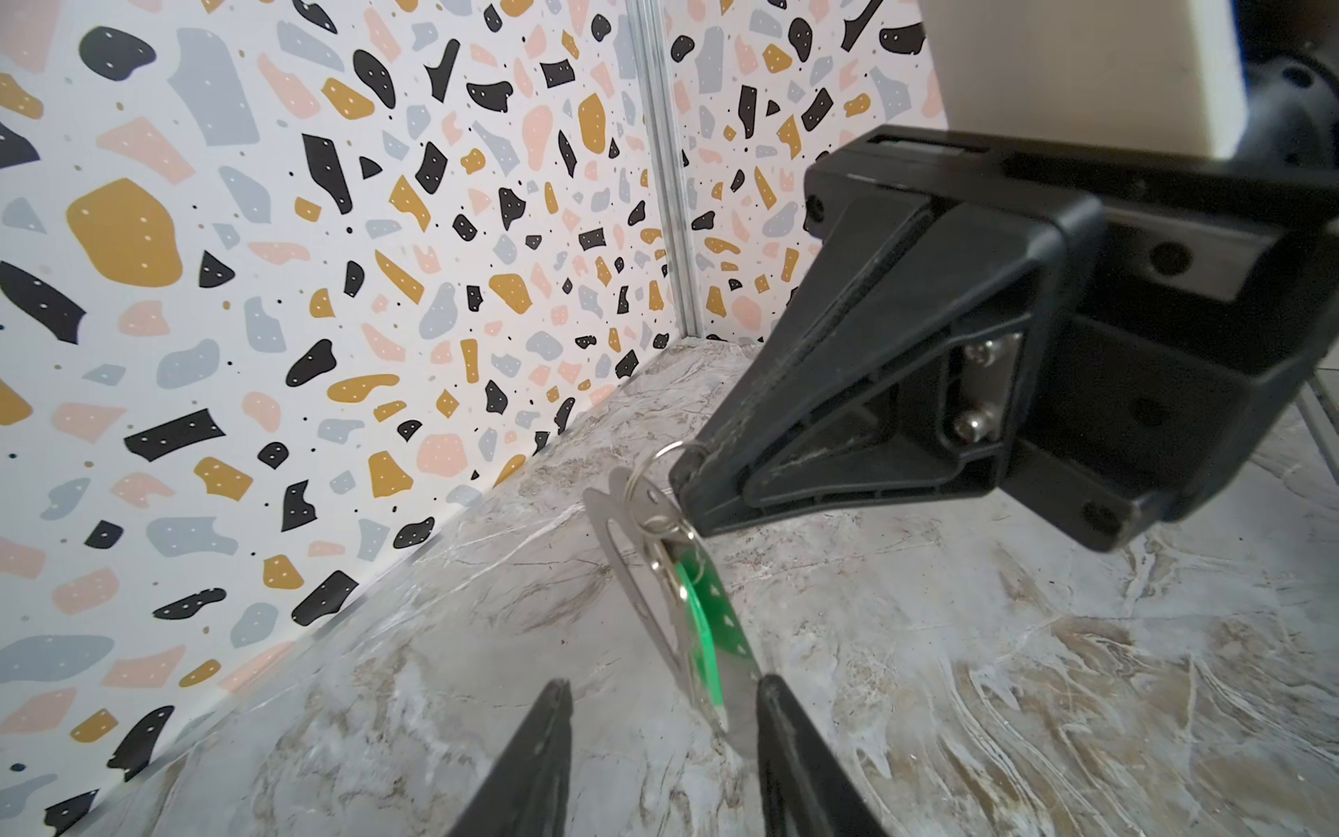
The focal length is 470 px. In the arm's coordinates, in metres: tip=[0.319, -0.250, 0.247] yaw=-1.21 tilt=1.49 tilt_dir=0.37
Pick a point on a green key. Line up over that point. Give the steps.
Green key: pixel (701, 631)
Where the gripper would land: below the image
Error right in the image ≈ 0.010 m
Error up in the image ≈ 0.019 m
Image right, in the arm's axes = (cos(yaw), sin(yaw)) = (cos(-1.21), sin(-1.21)) = (0.353, -0.936)
Image up, in the arm's axes = (-sin(yaw), cos(yaw)) = (0.936, 0.353)
Move = error right · image right + error up · image up = 0.010 · (0.353, -0.936) + 0.019 · (0.936, 0.353) = (0.021, -0.003) m
Target = tip + move = (0.319, -0.250) + (0.021, -0.003) = (0.340, -0.253) m
Distance to move = √(0.021² + (-0.003)²) = 0.021 m
Lined up already (within 0.02 m)? 0.021 ≥ 0.02, so no
